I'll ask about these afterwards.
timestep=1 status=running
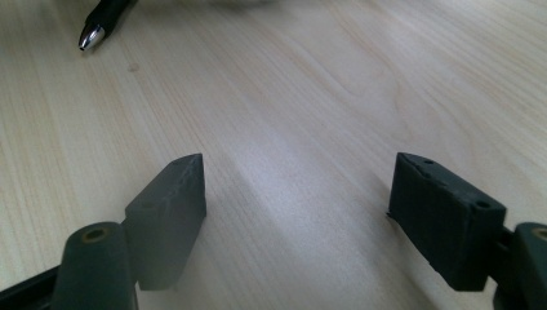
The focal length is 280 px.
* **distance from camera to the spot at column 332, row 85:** 13.7 centimeters.
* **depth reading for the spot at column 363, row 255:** 9.7 centimeters.
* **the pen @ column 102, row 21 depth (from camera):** 15.1 centimeters.
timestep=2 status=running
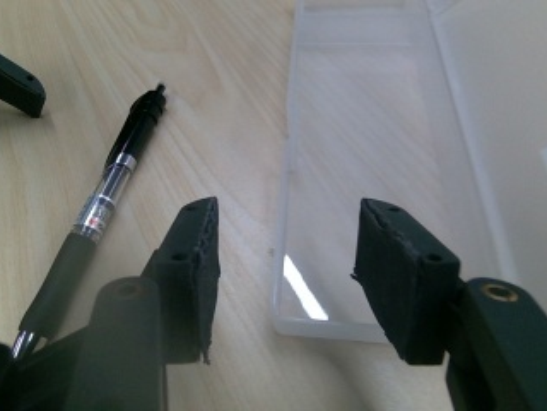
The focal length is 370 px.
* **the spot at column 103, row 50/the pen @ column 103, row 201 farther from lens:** The spot at column 103, row 50.
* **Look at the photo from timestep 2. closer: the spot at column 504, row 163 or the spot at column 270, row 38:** The spot at column 504, row 163.
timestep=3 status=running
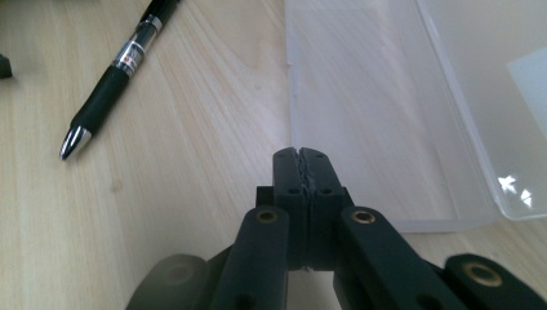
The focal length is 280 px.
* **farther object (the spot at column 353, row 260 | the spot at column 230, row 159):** The spot at column 230, row 159.
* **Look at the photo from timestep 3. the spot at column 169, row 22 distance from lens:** 18.1 centimeters.
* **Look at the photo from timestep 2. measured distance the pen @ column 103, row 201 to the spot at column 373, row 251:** 11.5 centimeters.
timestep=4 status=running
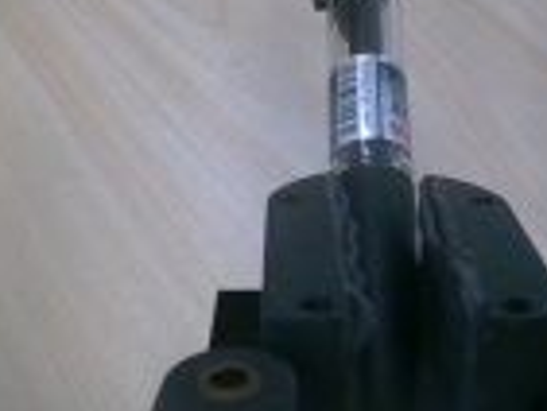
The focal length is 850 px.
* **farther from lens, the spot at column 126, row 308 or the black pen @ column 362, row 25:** The spot at column 126, row 308.
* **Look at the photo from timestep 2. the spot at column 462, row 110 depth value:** 19.0 centimeters.
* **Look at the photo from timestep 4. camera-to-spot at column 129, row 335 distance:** 18.3 centimeters.
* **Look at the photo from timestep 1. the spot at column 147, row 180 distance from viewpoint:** 11.2 centimeters.
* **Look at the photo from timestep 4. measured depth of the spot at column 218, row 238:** 19.2 centimeters.
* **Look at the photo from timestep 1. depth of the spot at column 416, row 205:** 7.8 centimeters.
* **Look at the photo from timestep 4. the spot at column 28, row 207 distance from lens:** 20.6 centimeters.
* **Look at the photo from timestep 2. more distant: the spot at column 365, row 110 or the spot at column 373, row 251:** The spot at column 365, row 110.
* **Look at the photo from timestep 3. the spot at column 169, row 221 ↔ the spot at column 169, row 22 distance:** 13.1 centimeters.
